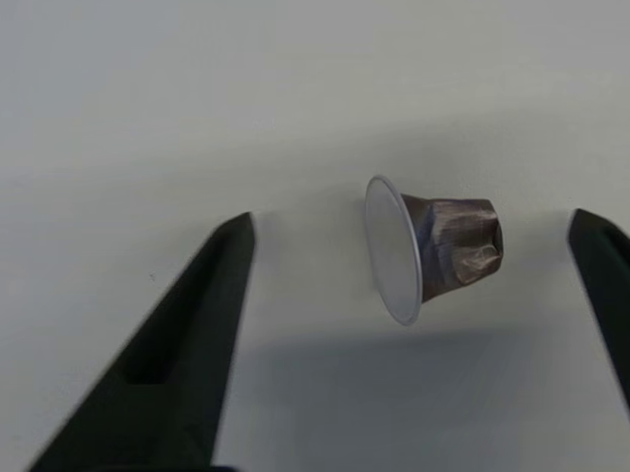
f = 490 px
How far off is the spot at (594, 401) from whoever took this picture?
(A) 19.6 cm
(B) 13.5 cm
(C) 9.3 cm
(D) 6.4 cm
-> (B) 13.5 cm
More than 8 cm between the camera and the coffee capsule at (449, 245)?
(A) No
(B) Yes
-> (B) Yes
From this vantage point, how far off is the spot at (325, 53)?
(A) 14.1 cm
(B) 21.0 cm
-> (A) 14.1 cm
Is the spot at (37, 343) more distant from the camera than 30 cm?
(A) No
(B) Yes
-> (A) No
Please tell me whether the spot at (326, 245) or the spot at (152, 348) is farther from the camera.
(A) the spot at (152, 348)
(B) the spot at (326, 245)
-> (B) the spot at (326, 245)
